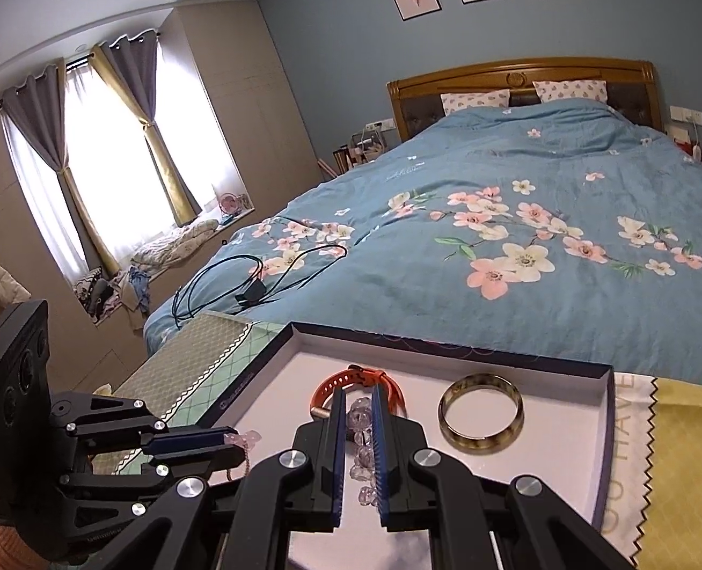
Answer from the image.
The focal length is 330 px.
Q: Does the gap between the lens and the spot at (253,217) exceed 2000 mm? True or false?
A: True
Q: Which is farther from the spot the photo was taken from, the spot at (468,121) or the spot at (565,430)? Answer in a sentence.
A: The spot at (468,121) is further away.
Q: The spot at (572,169) or the spot at (122,331), farther from camera? Tell me briefly.
A: the spot at (122,331)
Q: Let me know the depth of the spot at (593,263). In mm, please. Tell me briefly.
A: Close to 423 mm.
Q: Please compute the straight-line distance between the spot at (468,121) and the spot at (572,169). In mm, please. Tell me briefly.
A: Close to 941 mm.
